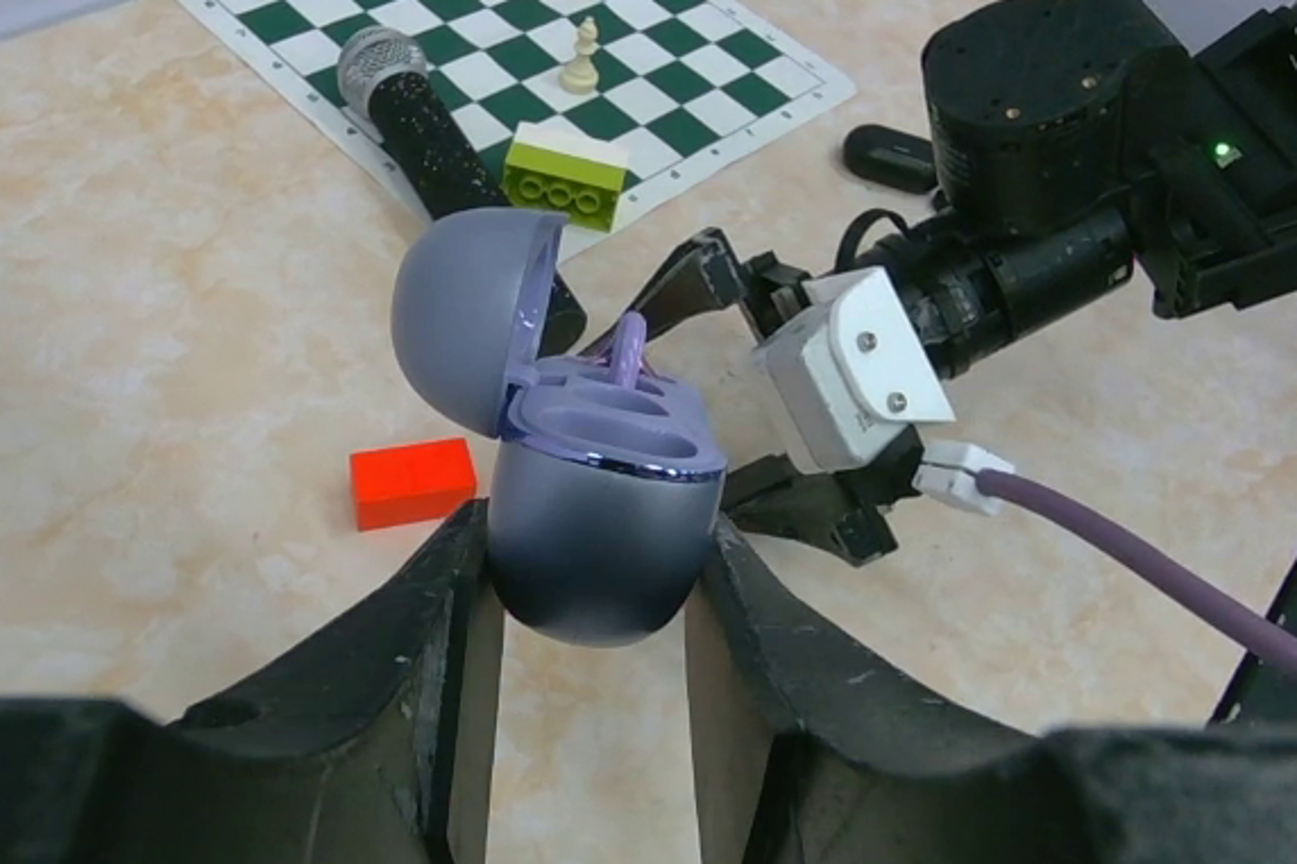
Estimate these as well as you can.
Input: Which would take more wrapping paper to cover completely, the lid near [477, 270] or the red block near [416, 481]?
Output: the red block
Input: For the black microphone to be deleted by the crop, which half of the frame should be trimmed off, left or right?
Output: left
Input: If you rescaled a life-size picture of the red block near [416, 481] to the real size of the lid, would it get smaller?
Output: yes
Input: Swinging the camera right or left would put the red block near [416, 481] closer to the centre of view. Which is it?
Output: left
